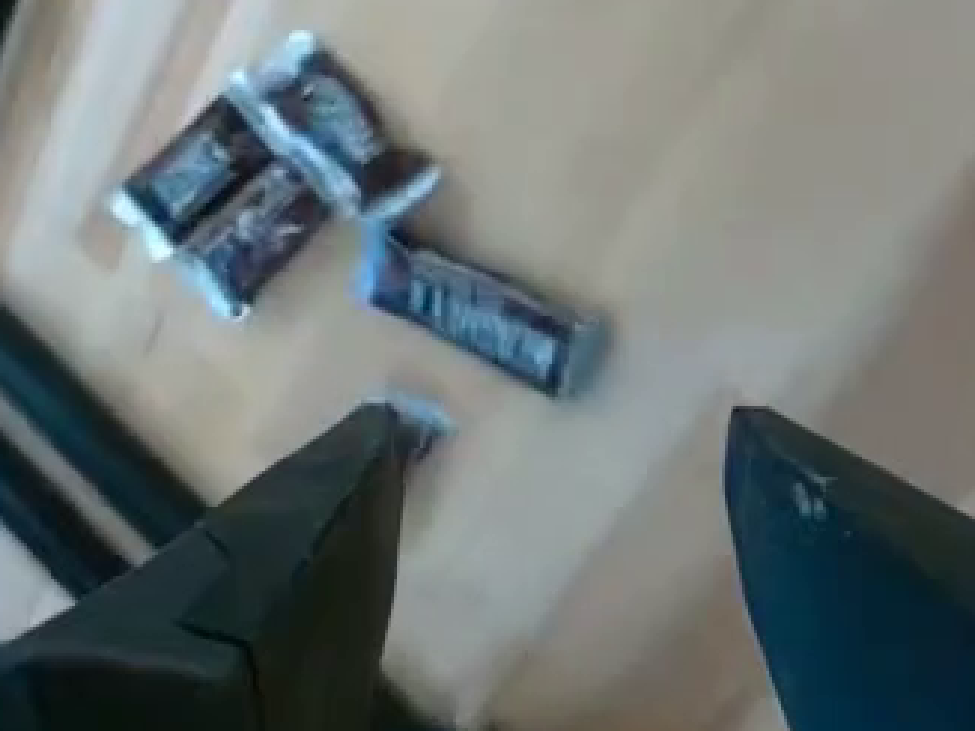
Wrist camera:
Should the TCP slide left or right to align with the brown-wrapped candy at [213, 159]? Answer in JSON.
Answer: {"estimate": "left"}
How far forward until the jaws are level with the brown-wrapped candy at [213, 159] in cm? Answer in JSON.
Answer: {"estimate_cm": 23.8}
Would the hand remain short of the dark brown candy at [544, 341] following a 40 cm forward move along its axis? Answer in JSON.
Answer: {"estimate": false}
